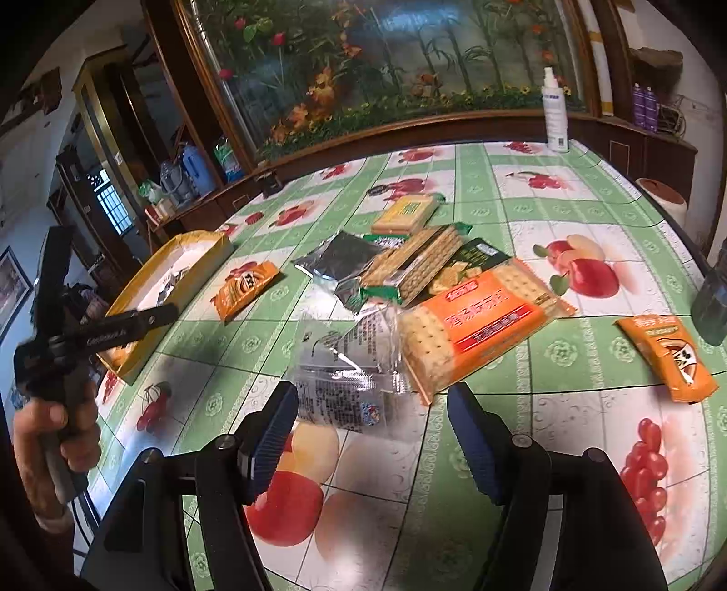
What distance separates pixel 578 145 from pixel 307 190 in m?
0.578

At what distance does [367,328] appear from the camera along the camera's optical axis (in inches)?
6.10

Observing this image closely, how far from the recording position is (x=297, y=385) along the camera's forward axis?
0.528 ft

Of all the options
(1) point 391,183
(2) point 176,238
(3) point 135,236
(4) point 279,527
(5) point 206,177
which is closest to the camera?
(4) point 279,527

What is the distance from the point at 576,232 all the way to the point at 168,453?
1.447ft

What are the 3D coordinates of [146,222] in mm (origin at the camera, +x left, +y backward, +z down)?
(1843, -1652, -737)

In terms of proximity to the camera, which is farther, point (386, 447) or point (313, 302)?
point (313, 302)

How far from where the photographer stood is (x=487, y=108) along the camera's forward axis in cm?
89.6

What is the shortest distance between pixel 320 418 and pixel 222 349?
0.522ft

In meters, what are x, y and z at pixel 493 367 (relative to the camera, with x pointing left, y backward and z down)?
(-0.076, -0.159, 0.033)

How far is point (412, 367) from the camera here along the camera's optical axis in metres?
0.166

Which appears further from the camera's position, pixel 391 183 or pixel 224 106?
pixel 224 106

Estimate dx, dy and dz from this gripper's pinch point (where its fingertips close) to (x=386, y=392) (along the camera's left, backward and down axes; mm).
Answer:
(-7, -16, 6)

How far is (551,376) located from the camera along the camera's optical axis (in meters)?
0.140

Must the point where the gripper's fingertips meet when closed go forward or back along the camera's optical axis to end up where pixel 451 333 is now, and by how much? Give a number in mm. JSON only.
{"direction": "forward", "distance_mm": 35}

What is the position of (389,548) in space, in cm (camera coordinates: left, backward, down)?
(-0.9, -10.3, 11.8)

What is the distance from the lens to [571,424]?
0.116 metres

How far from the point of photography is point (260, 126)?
47.13 inches

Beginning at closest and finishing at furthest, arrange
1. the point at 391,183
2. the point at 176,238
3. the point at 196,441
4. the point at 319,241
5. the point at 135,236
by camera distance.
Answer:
1. the point at 196,441
2. the point at 319,241
3. the point at 391,183
4. the point at 176,238
5. the point at 135,236

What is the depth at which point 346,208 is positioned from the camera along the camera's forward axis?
40.4 centimetres

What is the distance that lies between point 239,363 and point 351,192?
345mm

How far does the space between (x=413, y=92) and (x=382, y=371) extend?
4.310ft

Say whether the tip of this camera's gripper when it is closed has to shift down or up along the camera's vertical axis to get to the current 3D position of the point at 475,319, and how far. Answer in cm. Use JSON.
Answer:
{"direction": "up", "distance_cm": 3.2}

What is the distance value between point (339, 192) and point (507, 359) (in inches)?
16.52

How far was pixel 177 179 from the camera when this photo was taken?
130.9 centimetres

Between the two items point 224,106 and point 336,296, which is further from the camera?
point 224,106

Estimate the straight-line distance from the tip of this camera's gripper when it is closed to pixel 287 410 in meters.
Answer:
0.044
